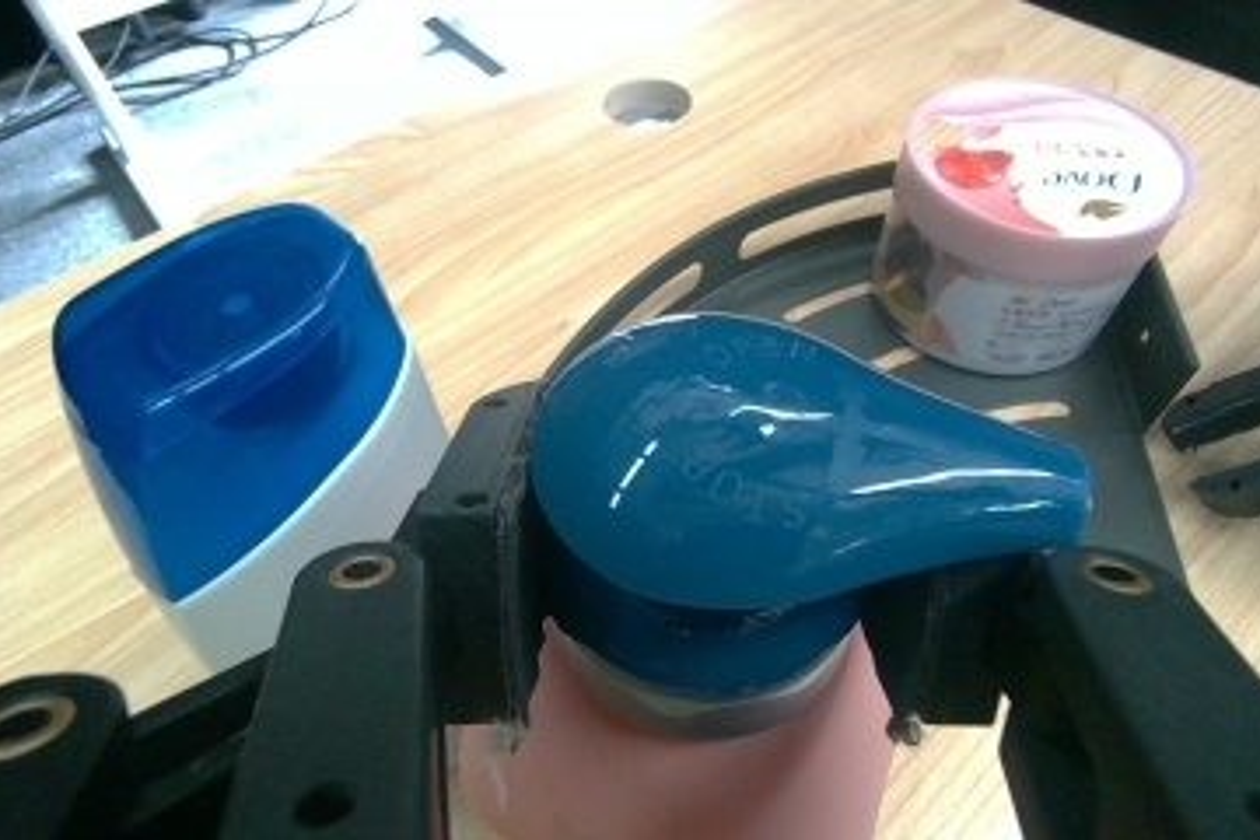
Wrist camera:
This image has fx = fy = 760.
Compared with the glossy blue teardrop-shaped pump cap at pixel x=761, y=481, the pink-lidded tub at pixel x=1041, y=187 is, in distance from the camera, farther.
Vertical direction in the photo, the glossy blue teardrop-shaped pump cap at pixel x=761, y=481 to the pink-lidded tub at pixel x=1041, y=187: up.
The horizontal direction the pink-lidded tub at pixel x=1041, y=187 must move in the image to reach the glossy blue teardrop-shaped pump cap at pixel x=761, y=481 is left.
